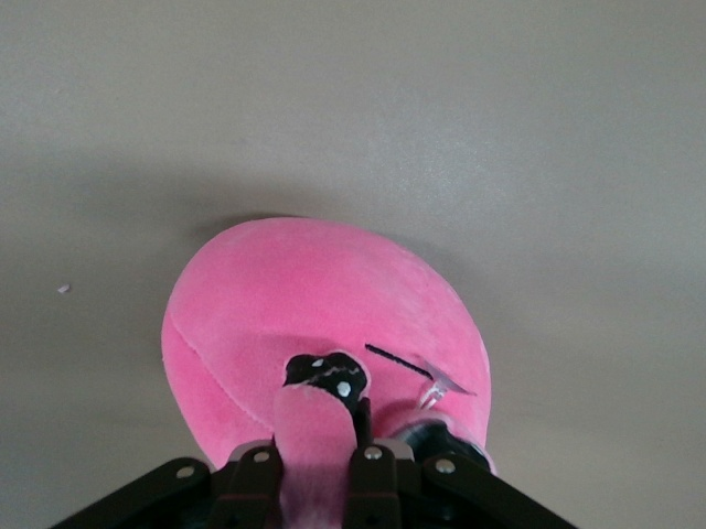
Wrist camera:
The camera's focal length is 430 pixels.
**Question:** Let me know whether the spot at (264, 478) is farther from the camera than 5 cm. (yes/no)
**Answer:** yes

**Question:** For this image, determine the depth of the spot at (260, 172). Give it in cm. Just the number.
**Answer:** 26.9

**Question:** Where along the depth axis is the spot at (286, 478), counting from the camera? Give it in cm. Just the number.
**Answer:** 10.9

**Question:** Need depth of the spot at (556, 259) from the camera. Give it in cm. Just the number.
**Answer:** 29.3

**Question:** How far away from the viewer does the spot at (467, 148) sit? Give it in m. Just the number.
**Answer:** 0.274

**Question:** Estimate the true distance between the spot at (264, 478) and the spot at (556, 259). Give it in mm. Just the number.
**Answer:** 254

